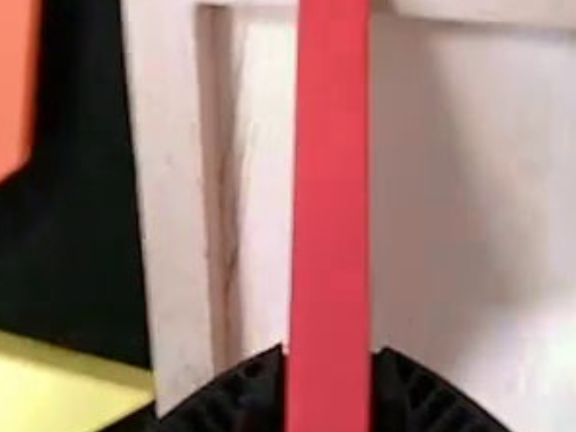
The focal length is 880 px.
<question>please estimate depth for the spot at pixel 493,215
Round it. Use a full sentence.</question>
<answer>In this image, the depth of the spot at pixel 493,215 is roughly 14 cm.</answer>
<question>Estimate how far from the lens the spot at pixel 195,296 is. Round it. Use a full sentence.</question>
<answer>The spot at pixel 195,296 sits 15 cm from the camera.</answer>
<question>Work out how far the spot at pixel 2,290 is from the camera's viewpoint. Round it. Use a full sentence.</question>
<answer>The spot at pixel 2,290 appears at a camera distance of 17 cm.</answer>
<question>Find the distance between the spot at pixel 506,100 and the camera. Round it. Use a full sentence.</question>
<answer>Looking through the camera, the spot at pixel 506,100 is about 13 cm away.</answer>
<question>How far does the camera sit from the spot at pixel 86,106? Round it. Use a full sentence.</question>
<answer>Seen from the camera, the spot at pixel 86,106 lies at a depth of 15 cm.</answer>
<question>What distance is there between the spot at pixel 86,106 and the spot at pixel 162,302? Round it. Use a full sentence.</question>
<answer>The spot at pixel 86,106 and the spot at pixel 162,302 sit about 4 cm from each other.</answer>
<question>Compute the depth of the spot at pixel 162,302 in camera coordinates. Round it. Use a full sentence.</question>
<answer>From where the picture was taken, the spot at pixel 162,302 is about 15 cm away.</answer>
